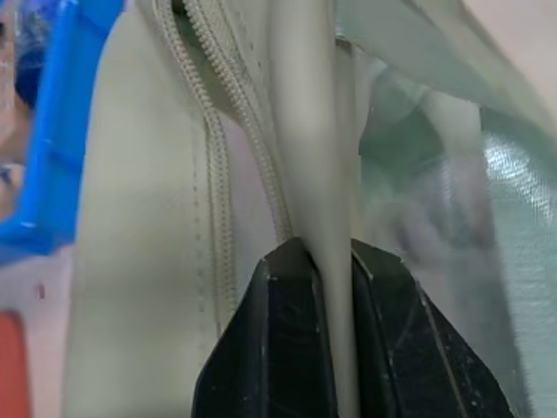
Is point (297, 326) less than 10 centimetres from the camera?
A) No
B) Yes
B
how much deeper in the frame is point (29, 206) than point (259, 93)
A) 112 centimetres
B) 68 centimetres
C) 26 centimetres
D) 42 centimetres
C
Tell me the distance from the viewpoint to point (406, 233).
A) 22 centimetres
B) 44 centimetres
A
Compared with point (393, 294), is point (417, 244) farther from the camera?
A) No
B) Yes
B
